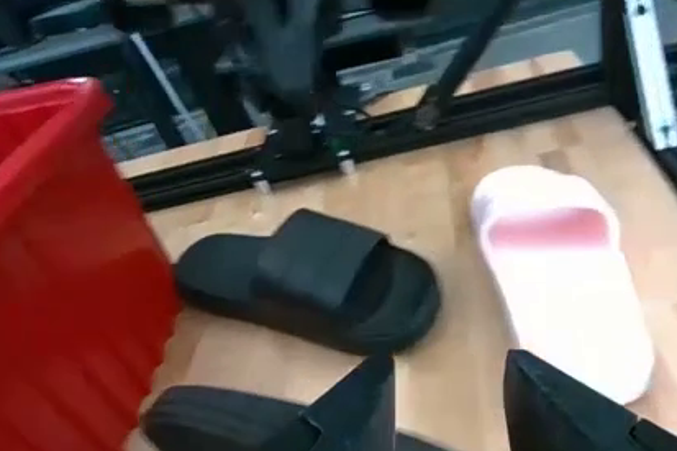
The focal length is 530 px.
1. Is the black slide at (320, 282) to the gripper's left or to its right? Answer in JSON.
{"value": "left"}
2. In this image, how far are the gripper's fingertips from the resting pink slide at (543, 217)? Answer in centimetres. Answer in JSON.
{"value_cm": 32.1}
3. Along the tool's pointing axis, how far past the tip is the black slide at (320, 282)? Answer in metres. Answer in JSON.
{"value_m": 0.279}
